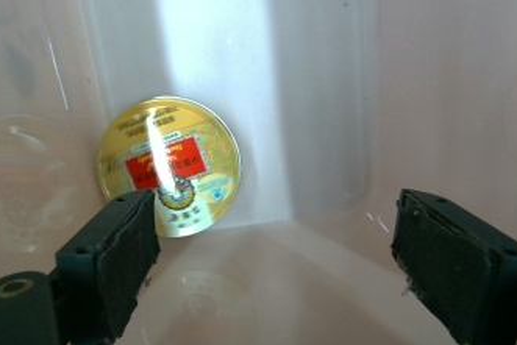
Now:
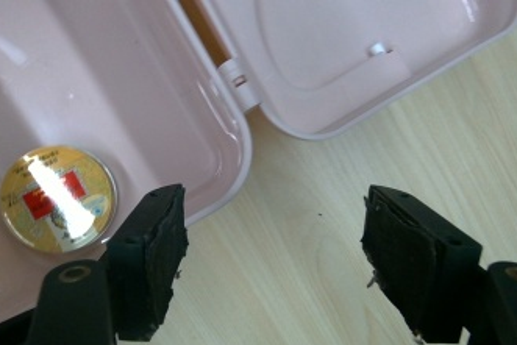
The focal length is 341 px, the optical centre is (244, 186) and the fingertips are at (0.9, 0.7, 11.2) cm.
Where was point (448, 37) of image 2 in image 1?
out of view
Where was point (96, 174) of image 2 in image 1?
[222, 146]
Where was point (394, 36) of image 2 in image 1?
out of view
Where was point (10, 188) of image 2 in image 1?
[110, 147]
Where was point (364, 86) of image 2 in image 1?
out of view
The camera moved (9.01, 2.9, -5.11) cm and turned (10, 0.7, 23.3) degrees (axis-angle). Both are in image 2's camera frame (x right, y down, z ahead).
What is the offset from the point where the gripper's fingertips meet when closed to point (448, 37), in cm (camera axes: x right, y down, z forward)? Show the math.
In image 1: out of view, so can't triangulate
Depth ≈ 18.0 cm
Right of the camera ≈ 10.9 cm
Down from the camera ≈ -8.0 cm
From the fingertips = (right, down, depth) − fingertips = (10.9, -8.0, 18.0) − (0.9, 0.7, 11.2) = (10.0, -8.7, 6.8) cm
Between the fingers? no
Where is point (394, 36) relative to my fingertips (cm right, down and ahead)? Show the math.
In image 1: out of view, so can't triangulate
Depth ≈ 17.5 cm
Right of the camera = (x − centre x) × depth / focal length = (394 − 244) × 17.5 / 341 = 7.7 cm
Down from the camera = (y − centre y) × depth / focal length = (36 − 186) × 17.5 / 341 = -7.7 cm
From the fingertips = (right, down, depth) − fingertips = (7.7, -7.7, 17.5) − (0.9, 0.7, 11.2) = (6.8, -8.4, 6.3) cm
Between the fingers? no
